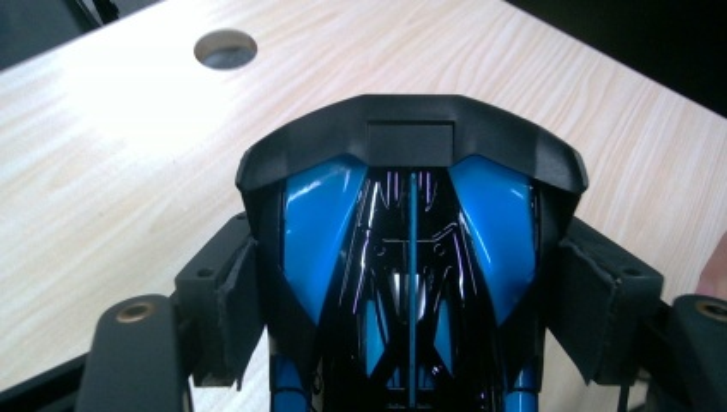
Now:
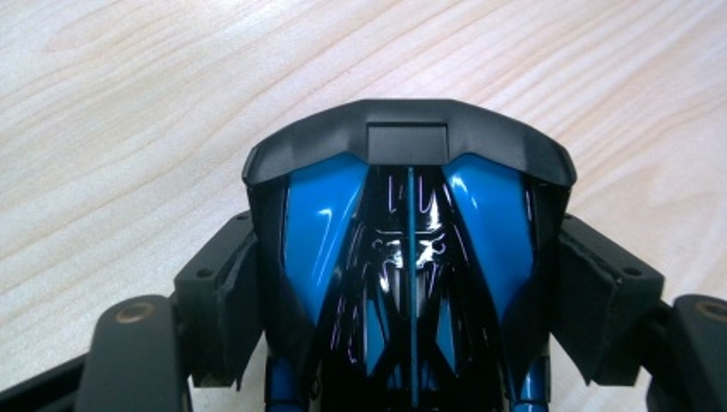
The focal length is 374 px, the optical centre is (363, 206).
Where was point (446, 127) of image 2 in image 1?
moved
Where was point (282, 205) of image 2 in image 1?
moved
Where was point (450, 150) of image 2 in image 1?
moved
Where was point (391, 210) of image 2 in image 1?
moved
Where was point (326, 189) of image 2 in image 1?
moved
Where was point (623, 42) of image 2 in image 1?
hidden
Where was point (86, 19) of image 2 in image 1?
out of view
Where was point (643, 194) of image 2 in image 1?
out of view
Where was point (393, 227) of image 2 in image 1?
moved
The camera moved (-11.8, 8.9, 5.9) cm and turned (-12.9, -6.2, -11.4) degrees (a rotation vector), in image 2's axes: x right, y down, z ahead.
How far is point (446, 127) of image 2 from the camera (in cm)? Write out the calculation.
Same point in image 1: it moved, so can't triangulate
Estimated depth ≈ 7.5 cm
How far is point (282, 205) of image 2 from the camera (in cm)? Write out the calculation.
Same point in image 1: it moved, so can't triangulate
Estimated depth ≈ 7.6 cm
